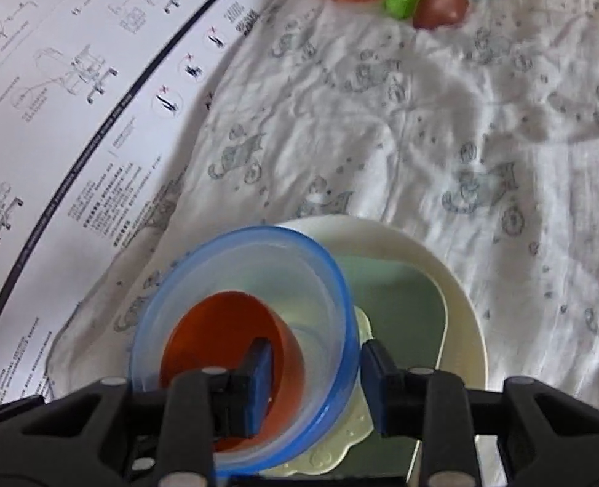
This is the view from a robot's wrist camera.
From this vantage point, how far off is the spot at column 362, row 82, in millimetres?
328
is the spot at column 397, row 186 further away than 200 mm from cam
yes
How far back from the lens is the spot at column 586, row 326, in millimetres?
181
How much distance separates the camera from the spot at column 569, row 242, in millimetres?
205
Camera-to-spot at column 492, row 129 range, in millimetres?
257
